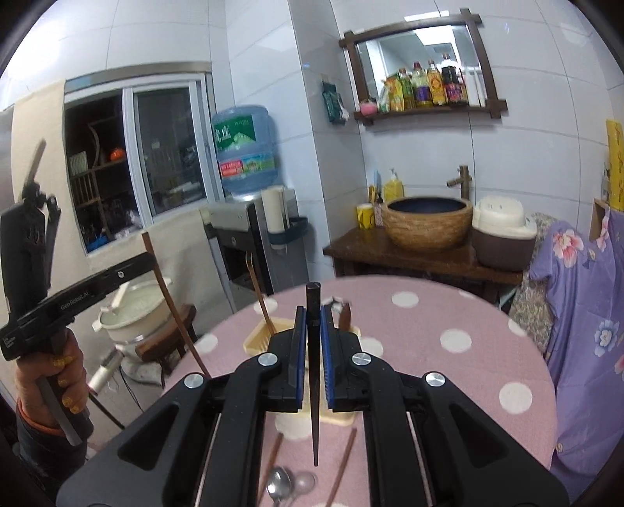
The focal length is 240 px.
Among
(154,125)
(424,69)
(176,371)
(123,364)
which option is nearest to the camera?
(176,371)

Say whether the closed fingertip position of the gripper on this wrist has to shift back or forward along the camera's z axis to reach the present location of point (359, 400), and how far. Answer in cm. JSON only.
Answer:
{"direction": "back", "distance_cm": 6.7}

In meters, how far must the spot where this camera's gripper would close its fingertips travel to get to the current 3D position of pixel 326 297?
0.54

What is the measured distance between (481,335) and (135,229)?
4.336 ft

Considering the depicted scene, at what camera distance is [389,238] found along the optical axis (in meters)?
0.99

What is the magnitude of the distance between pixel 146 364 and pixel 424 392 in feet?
2.72

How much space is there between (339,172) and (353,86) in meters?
0.53

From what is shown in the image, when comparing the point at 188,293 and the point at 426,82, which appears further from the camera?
the point at 188,293

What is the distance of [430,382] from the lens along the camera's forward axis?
61 mm

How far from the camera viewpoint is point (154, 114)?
82.7cm

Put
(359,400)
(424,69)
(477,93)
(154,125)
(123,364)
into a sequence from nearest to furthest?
(359,400) → (123,364) → (477,93) → (424,69) → (154,125)

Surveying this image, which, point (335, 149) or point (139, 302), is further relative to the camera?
point (335, 149)

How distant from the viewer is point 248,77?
0.97 m

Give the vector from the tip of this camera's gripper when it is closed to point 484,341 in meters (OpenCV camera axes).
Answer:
(0.350, 0.148, 0.245)

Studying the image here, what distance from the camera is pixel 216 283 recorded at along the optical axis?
46.65 inches

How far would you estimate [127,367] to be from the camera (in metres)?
0.56

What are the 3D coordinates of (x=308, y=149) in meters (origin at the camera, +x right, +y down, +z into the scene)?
(-0.018, -0.429, 0.947)

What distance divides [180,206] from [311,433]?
1.11m

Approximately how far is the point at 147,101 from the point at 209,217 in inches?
27.66

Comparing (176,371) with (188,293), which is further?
(188,293)

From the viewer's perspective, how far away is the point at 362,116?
1.05 metres

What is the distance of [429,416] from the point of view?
0.166ft

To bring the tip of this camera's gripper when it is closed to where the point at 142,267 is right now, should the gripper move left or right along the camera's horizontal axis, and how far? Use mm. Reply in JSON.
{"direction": "left", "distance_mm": 154}

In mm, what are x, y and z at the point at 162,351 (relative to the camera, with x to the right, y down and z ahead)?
(-412, 273, 520)

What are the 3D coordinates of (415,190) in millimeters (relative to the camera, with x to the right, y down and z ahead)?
(517, -309, 1113)

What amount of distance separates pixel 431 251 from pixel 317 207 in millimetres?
517

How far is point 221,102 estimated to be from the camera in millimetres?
1049
